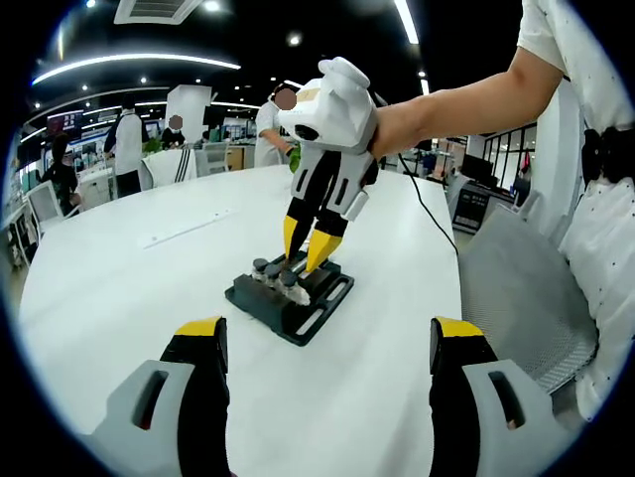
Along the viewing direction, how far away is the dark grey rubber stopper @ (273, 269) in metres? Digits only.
0.237
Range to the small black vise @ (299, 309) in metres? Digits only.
0.234
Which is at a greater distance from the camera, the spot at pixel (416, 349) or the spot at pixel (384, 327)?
spot at pixel (384, 327)
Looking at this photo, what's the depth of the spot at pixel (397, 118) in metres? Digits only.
0.184
